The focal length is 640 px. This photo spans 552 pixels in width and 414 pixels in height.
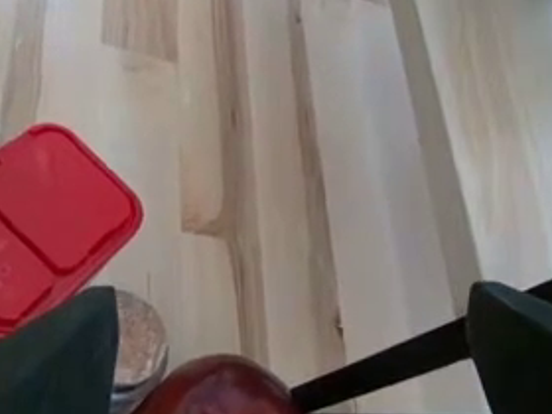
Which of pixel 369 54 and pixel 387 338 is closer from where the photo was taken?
pixel 387 338

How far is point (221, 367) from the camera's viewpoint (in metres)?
0.212

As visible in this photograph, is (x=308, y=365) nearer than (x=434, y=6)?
No

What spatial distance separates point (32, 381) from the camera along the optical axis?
0.072m

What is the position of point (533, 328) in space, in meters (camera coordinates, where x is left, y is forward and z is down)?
(-0.034, 0.088, 0.016)

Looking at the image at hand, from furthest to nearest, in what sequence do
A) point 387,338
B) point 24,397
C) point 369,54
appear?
point 369,54, point 387,338, point 24,397

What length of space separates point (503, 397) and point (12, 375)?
69 millimetres

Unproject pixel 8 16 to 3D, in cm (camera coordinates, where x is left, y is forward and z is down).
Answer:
(13.1, 30.3, -9.3)

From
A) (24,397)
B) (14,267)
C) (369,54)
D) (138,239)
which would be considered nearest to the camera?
(24,397)

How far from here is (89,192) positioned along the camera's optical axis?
19.7 centimetres

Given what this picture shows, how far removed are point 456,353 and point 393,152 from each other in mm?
243

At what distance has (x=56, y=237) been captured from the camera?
18.5 cm

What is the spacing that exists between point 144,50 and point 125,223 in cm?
16.6

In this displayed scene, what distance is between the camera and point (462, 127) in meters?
0.197

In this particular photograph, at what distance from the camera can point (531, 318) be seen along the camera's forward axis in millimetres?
90

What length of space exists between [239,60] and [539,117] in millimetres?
192

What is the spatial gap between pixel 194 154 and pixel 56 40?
0.089m

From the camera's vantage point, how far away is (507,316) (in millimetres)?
94

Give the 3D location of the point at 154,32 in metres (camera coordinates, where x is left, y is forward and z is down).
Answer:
(0.067, 0.345, -0.096)

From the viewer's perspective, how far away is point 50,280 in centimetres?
17.9

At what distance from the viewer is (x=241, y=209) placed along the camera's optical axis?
325mm

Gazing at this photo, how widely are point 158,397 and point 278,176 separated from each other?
0.169 meters

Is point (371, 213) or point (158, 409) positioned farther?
point (371, 213)
